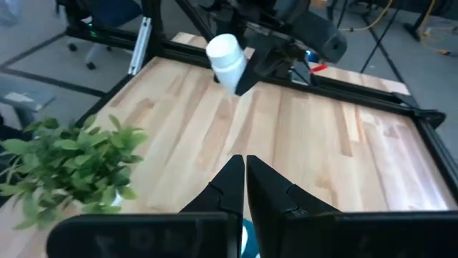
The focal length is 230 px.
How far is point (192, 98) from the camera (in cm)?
55.5
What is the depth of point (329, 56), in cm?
22.4
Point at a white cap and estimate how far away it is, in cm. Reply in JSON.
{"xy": [225, 51], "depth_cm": 25.1}
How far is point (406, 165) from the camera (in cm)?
48.6
